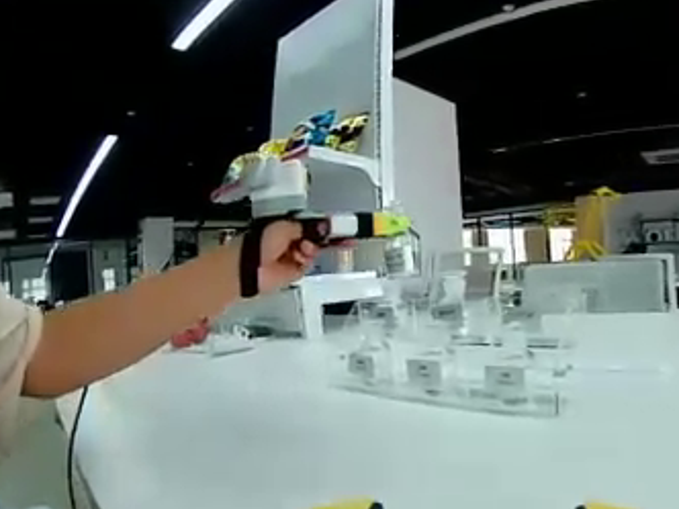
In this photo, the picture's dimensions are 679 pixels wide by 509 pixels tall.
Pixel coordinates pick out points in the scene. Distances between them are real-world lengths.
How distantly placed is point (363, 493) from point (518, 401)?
207 millimetres

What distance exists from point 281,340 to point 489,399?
0.852 meters

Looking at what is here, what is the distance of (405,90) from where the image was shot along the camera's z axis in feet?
11.673

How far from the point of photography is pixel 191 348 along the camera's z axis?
115.6cm

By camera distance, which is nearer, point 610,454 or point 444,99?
point 610,454

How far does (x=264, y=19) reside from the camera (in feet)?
9.456

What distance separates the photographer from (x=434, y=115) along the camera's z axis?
12.335 feet

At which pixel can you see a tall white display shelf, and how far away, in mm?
(332, 58), 1643 mm

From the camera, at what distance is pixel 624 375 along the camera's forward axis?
465mm

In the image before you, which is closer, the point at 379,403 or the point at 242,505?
the point at 242,505

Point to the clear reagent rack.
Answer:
[444, 375]

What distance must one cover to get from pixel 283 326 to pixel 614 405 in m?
1.006

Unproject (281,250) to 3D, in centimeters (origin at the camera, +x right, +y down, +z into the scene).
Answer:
(-6.9, -0.6, 50.1)

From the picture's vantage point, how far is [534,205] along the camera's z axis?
187.78 inches

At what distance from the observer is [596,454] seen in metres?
0.273

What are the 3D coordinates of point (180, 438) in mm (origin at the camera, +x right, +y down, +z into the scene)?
(-200, 201, 451)

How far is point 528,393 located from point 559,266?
93.9 cm

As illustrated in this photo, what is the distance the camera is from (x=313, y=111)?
67.55 inches

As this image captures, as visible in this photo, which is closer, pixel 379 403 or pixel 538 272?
pixel 379 403
